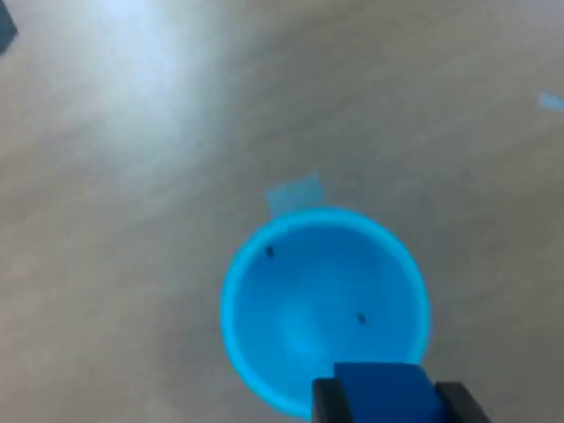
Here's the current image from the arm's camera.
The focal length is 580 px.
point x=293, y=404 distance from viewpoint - 28.4cm
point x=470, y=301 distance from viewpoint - 35.4cm
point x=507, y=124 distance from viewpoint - 34.5cm
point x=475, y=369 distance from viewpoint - 35.7cm
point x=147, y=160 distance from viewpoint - 34.9cm
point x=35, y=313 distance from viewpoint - 35.6cm
